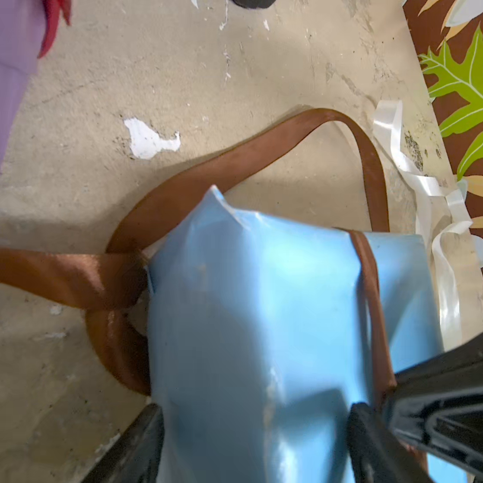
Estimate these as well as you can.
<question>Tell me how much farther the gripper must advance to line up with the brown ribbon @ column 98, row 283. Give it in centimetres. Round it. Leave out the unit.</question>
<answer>4</answer>
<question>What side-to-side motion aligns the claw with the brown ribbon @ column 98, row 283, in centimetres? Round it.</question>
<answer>left by 7</answer>
